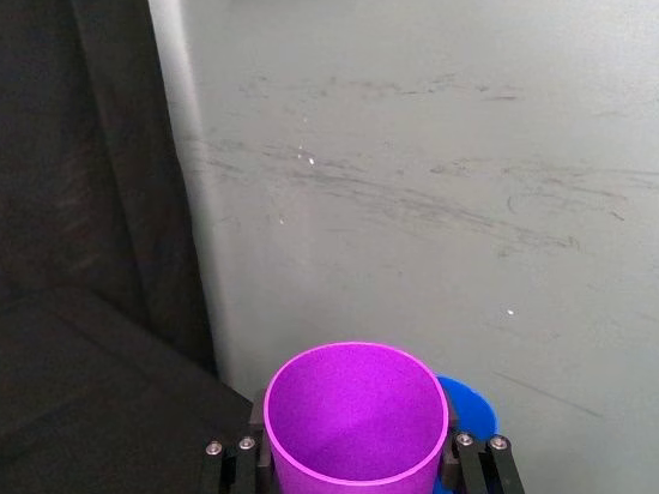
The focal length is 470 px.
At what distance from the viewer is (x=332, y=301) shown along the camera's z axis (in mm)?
771

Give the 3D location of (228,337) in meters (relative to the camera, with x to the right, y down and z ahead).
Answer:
(-0.235, 0.210, 1.085)

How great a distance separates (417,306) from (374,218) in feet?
0.43

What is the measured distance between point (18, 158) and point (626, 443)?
85.9 cm

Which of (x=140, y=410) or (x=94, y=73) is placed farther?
(x=94, y=73)

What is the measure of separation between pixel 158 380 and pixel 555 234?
45.4 cm

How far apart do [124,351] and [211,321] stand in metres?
0.49

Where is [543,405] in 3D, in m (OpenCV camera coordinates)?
(0.250, 0.186, 0.553)

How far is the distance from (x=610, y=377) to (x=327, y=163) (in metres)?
0.43

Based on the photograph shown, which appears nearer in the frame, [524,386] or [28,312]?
[524,386]

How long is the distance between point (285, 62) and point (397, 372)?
1.999 ft

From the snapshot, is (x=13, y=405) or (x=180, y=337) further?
(x=180, y=337)

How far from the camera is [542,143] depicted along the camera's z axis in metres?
0.46

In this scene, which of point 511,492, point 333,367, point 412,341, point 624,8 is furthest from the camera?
point 412,341

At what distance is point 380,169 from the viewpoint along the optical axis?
2.023ft

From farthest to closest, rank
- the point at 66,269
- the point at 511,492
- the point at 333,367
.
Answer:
1. the point at 66,269
2. the point at 333,367
3. the point at 511,492

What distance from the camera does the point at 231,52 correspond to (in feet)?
2.48

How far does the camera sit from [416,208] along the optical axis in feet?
1.95

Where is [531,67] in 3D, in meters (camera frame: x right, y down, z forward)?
(0.190, -0.169, 0.450)

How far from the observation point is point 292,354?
35.72 inches

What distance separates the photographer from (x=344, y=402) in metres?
0.17

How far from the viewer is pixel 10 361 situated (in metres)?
0.57

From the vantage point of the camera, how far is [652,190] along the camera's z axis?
0.41 metres
